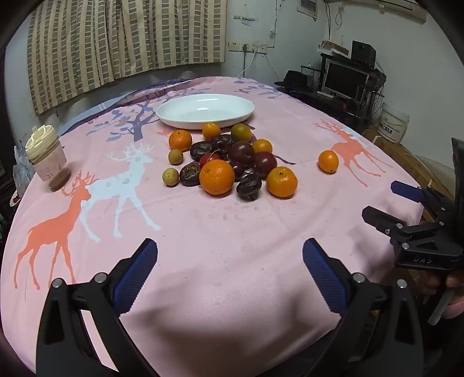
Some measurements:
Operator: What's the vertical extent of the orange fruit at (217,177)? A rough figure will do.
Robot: 4cm
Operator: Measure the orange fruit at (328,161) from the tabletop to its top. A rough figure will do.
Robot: 3cm
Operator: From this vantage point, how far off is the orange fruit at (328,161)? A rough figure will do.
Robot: 27cm
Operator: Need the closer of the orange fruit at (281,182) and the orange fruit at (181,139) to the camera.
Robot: The orange fruit at (281,182)
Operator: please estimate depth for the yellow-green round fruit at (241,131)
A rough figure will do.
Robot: 32cm
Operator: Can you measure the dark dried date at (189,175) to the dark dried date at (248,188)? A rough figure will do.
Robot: 8cm
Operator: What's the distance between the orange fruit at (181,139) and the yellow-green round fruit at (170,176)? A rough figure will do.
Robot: 10cm
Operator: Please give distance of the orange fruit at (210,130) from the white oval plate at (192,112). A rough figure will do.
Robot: 19cm
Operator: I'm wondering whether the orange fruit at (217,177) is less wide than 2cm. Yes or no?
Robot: No
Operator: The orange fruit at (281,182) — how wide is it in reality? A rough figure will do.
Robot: 4cm
